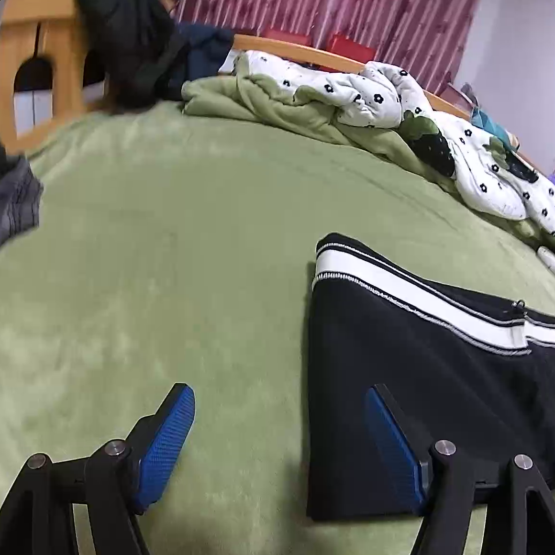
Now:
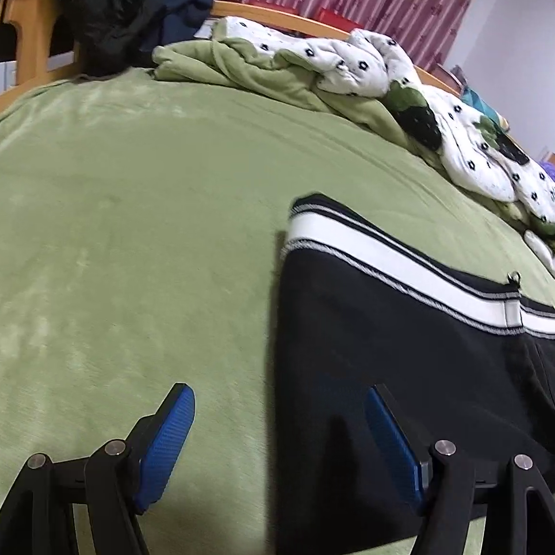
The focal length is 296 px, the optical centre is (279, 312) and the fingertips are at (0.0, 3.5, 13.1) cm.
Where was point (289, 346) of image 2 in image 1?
[319, 360]
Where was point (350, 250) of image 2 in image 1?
[372, 279]
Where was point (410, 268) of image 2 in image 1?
[423, 292]
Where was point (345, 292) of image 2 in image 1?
[367, 313]
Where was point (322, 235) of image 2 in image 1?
[343, 268]
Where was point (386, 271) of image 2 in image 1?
[402, 295]
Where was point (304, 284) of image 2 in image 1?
[329, 310]
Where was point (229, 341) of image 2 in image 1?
[274, 355]
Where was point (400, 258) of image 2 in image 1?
[414, 283]
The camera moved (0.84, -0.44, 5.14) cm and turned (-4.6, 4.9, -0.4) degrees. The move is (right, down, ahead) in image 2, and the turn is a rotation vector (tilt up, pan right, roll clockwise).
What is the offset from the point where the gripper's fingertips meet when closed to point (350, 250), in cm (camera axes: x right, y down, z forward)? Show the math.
In image 1: (372, 279)
Lens distortion: small
Corrected for the turn = (372, 279) rotated by (4.6, -4.9, 0.4) degrees = (346, 256)
Disparity in y = 256 - 250 = 6 px, too small to triangulate
Estimated depth ≈ 20.7 cm
Right of the camera ≈ 5.2 cm
Down from the camera ≈ -4.5 cm
Offset = (right, down, depth) - fingertips = (5.2, -4.5, 20.7) - (0.0, 3.5, 13.1) = (5.2, -8.0, 7.6) cm
Is that point where the fingertips would close? no
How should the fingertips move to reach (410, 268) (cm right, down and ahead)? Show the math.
In image 1: (423, 292)
Lens distortion: too large to triangulate
Estimated depth ≈ 22.0 cm
Right of the camera ≈ 10.5 cm
Down from the camera ≈ -3.6 cm
Offset = (right, down, depth) - fingertips = (10.5, -3.6, 22.0) - (0.0, 3.5, 13.1) = (10.5, -7.1, 8.9) cm
Is that point where the fingertips would close? no
